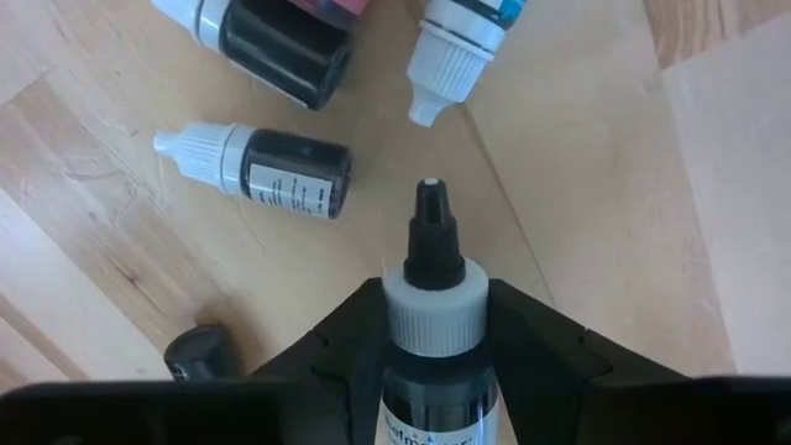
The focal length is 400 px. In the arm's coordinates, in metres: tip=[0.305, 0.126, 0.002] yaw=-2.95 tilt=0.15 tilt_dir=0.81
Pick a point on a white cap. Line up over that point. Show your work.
White cap: at (204, 148)
Going straight down, the gripper lands at: (435, 293)
Gap right in the picture ≈ -0.057 m
Gap up in the picture ≈ 0.039 m
Picture right, in the arm's axes = (cos(yaw), sin(yaw)) = (cos(-2.95), sin(-2.95)) = (-0.982, -0.190)
Picture up, in the arm's axes = (-sin(yaw), cos(yaw)) = (0.190, -0.982)
Move = gap right · picture right + gap up · picture up = -0.057 · (-0.982, -0.190) + 0.039 · (0.190, -0.982) = (0.063, -0.027) m
New position = tip + move = (0.305, 0.126) + (0.063, -0.027) = (0.368, 0.099) m
Distance to move = √(0.063² + (-0.027)²) = 0.069 m
Lined up to begin with (within 0.02 m)? 0.069 ≥ 0.02, so no
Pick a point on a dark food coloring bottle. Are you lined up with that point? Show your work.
Dark food coloring bottle: at (284, 168)
Going straight down, the gripper lands at: (435, 293)
Gap right in the picture ≈ -0.036 m
Gap up in the picture ≈ 0.035 m
Picture right, in the arm's axes = (cos(yaw), sin(yaw)) = (cos(-2.95), sin(-2.95)) = (-0.982, -0.190)
Picture up, in the arm's axes = (-sin(yaw), cos(yaw)) = (0.190, -0.982)
Move = gap right · picture right + gap up · picture up = -0.036 · (-0.982, -0.190) + 0.035 · (0.190, -0.982) = (0.042, -0.028) m
New position = tip + move = (0.305, 0.126) + (0.042, -0.028) = (0.347, 0.098) m
Distance to move = √(0.042² + (-0.028)²) = 0.050 m
Lined up (within 0.02 m)? 0.050 ≥ 0.02, so no
